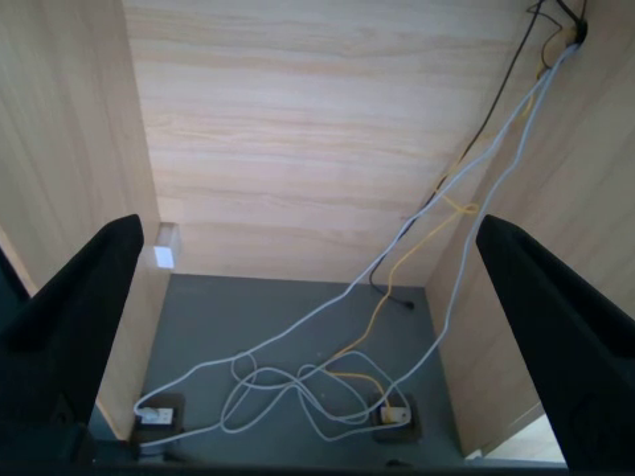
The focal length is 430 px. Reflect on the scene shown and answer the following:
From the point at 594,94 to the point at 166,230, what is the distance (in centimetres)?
86.7

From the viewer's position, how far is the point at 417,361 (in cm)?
114.5

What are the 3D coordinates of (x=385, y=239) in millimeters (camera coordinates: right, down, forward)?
(173, 8, 1152)

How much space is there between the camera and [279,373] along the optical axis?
107.2 centimetres

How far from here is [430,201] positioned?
1.058m

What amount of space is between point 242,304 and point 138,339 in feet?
1.001

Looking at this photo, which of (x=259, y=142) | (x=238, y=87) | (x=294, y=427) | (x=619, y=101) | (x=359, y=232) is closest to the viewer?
(x=619, y=101)

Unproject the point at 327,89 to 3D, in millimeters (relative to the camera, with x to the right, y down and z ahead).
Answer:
(19, -276, 842)

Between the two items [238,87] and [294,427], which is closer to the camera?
[238,87]

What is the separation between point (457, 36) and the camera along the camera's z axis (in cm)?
79.1

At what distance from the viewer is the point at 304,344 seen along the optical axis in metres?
1.126

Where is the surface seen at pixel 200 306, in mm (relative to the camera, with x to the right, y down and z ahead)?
(-306, 181, 1152)

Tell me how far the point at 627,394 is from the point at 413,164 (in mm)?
935

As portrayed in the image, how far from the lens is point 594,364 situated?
0.087m

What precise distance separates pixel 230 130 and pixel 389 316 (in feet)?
2.129

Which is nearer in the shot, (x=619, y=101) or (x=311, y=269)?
(x=619, y=101)

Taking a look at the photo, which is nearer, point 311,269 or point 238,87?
point 238,87

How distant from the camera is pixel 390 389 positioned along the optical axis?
3.563ft

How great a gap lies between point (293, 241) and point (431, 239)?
0.351 metres

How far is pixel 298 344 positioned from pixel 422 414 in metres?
0.335

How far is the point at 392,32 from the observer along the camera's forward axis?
0.778m

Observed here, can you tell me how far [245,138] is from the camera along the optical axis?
90.5 cm

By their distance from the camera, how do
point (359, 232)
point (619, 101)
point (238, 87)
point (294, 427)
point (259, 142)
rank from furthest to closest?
1. point (359, 232)
2. point (294, 427)
3. point (259, 142)
4. point (238, 87)
5. point (619, 101)
